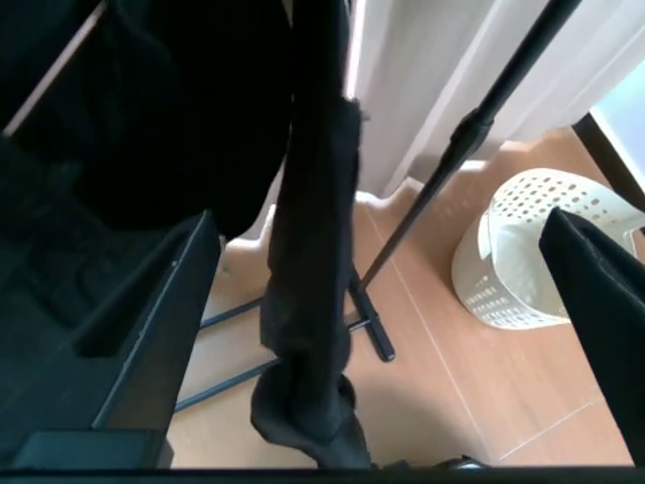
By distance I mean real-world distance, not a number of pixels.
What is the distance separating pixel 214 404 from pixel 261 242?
44.5 cm

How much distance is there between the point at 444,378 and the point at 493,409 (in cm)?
15.9

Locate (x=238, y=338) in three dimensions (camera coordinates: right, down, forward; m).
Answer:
(-0.219, 0.253, 1.159)

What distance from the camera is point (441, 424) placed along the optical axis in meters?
1.134

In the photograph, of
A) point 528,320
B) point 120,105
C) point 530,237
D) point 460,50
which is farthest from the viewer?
point 530,237

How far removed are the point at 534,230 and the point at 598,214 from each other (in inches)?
8.50

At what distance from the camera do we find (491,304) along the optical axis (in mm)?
1052

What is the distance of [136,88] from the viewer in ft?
0.859

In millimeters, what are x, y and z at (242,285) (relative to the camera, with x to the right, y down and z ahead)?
(-218, 120, 1216)

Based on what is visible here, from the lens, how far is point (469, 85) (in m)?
0.772

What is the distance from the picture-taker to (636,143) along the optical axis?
1367 millimetres

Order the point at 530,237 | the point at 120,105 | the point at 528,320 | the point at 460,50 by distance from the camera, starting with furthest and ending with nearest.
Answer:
the point at 530,237, the point at 528,320, the point at 460,50, the point at 120,105

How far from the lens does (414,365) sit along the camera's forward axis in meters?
1.186

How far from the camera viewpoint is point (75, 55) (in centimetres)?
23.4

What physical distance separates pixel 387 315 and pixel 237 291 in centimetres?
42.6

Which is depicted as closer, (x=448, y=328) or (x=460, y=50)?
(x=460, y=50)

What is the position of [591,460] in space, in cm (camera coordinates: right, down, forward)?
(73.4, 59.6, 112.3)

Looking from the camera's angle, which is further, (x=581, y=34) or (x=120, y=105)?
(x=581, y=34)

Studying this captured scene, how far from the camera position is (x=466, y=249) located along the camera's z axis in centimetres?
111.1

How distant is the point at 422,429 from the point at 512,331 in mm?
392

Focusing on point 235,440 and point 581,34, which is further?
point 235,440

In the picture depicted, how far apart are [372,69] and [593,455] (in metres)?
1.178

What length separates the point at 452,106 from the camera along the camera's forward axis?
821 millimetres
